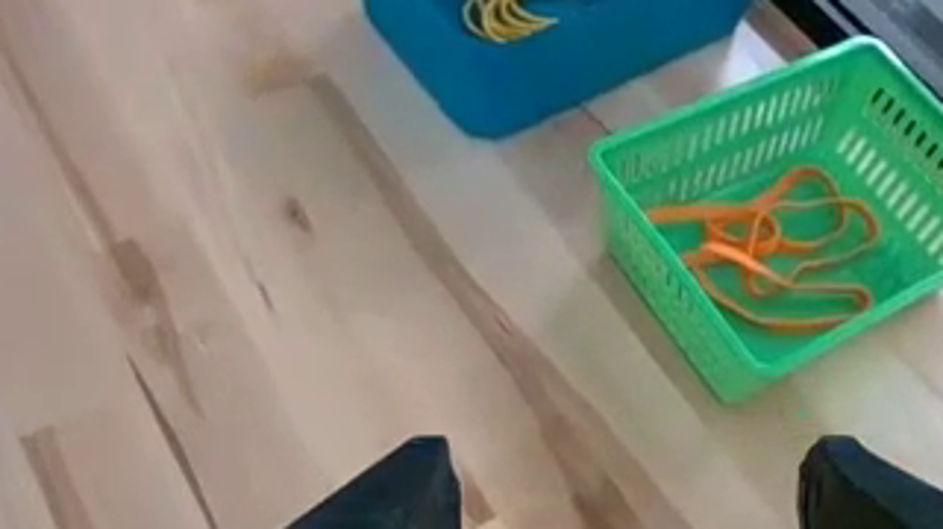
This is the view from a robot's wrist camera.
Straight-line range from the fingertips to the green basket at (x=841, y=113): 36.1 cm.
